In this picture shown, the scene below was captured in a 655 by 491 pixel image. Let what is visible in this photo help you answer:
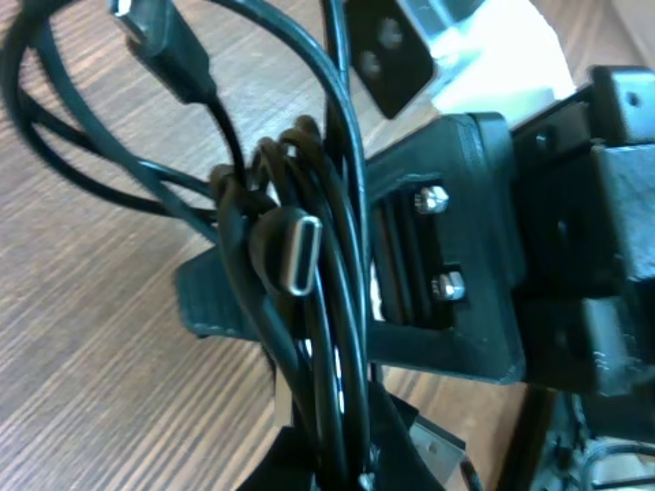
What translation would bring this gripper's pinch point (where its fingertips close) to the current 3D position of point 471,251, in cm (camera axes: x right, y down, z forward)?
(3.0, -3.3, 0.7)

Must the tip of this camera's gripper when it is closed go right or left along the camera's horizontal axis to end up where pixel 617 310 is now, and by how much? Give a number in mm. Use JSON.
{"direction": "right", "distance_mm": 55}

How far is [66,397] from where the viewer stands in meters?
0.185

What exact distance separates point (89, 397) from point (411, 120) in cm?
26.0

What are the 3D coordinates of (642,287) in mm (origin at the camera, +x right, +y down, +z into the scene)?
(63, 8, 85)

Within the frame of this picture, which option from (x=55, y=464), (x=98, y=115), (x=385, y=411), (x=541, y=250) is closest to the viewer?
(x=385, y=411)

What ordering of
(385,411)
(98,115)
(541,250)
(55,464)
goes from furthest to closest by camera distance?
(98,115)
(55,464)
(541,250)
(385,411)

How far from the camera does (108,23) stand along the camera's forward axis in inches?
8.72

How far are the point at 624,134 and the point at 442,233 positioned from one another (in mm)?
43

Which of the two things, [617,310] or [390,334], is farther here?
[390,334]

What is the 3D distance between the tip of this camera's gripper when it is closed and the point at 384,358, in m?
0.016

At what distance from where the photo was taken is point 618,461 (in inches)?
13.05

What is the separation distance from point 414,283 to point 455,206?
0.023 metres

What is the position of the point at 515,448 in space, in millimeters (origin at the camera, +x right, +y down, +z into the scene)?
(137, 148, 314)

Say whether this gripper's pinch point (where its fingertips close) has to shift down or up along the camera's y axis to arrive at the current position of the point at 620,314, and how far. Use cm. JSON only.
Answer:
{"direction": "up", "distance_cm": 2.0}

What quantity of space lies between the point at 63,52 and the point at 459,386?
11.71 inches

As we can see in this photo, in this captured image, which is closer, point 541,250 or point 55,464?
point 541,250

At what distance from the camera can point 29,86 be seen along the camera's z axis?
19.8cm

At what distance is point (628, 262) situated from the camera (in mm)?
83

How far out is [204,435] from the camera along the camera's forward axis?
0.686ft

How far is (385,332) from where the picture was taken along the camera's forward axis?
0.107 metres

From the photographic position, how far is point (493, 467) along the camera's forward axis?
0.304 meters

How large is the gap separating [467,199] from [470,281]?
19 mm

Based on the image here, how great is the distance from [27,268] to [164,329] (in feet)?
0.197

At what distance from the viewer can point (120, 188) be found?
21.1 centimetres

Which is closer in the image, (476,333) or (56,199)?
(476,333)

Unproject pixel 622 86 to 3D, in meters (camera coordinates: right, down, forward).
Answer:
(0.061, -0.033, 0.088)
